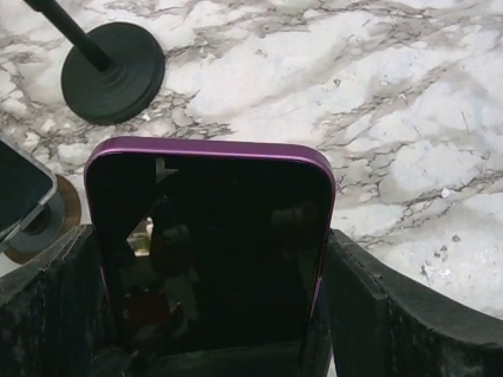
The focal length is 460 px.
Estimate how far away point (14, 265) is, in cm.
44.8
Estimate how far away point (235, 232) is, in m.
0.135
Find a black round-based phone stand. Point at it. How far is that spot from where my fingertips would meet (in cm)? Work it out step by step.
Where the fingertips would meet: at (213, 242), depth ≈ 14.9 cm
Black round-based phone stand: at (108, 96), depth ≈ 45.4 cm
Forward = object depth - fingertip depth = 45.4 - 14.9 = 30.5 cm
Right of the fingertips ≈ -11.6 cm
Down from the fingertips ≈ -10.3 cm
Distance = √(forward² + right² + down²) = √(30.5² + (-11.6)² + (-10.3)²) = 34.2 cm
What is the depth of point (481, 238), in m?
0.354
